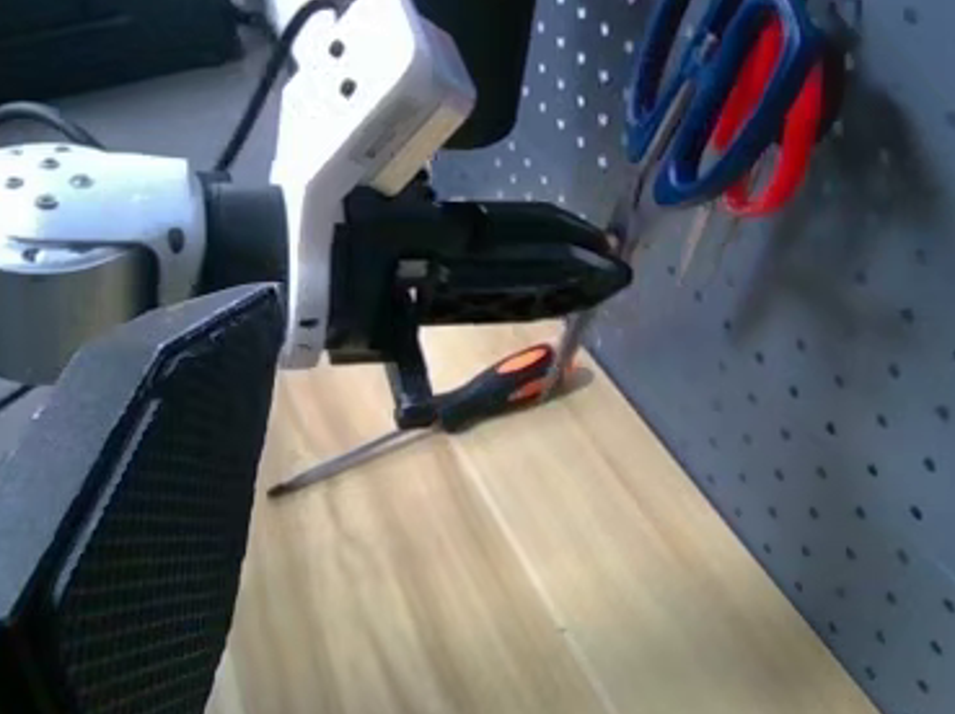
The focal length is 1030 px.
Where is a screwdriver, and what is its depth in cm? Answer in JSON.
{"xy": [508, 386], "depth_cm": 55.6}
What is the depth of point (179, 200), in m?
0.296
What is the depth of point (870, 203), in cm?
34.4
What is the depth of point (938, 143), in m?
0.309
